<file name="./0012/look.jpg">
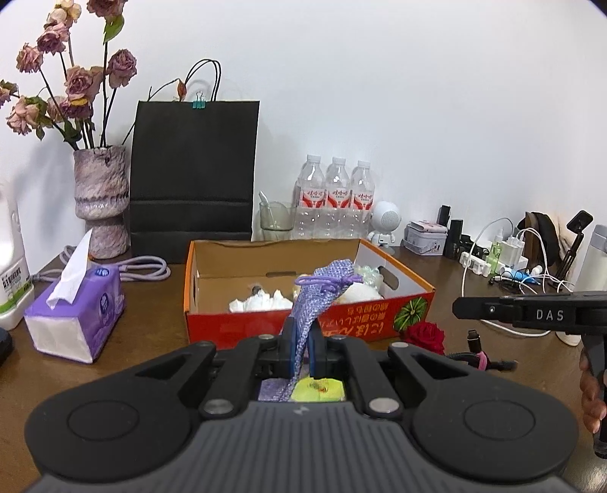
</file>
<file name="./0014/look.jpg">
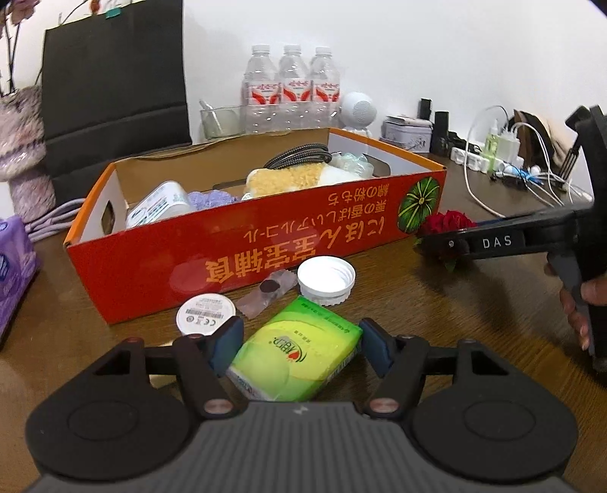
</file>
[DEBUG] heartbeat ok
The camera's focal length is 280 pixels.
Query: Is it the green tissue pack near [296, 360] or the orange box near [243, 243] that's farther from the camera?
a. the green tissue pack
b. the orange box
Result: b
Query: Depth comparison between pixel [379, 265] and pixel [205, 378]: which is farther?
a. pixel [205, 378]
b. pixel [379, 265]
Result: b
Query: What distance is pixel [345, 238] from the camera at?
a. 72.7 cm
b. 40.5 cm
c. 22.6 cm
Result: c
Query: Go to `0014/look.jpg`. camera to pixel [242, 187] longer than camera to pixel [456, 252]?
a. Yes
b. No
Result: a
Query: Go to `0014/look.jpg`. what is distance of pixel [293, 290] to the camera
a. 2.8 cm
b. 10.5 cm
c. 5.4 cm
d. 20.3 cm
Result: d
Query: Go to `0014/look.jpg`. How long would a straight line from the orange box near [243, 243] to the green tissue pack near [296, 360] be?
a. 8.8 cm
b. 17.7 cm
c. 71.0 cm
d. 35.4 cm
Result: a
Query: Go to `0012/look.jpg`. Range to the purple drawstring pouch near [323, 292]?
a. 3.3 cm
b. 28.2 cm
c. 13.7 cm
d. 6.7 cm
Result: c
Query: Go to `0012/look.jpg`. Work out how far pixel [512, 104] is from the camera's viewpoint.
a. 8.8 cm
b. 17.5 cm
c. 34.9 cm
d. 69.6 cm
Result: d
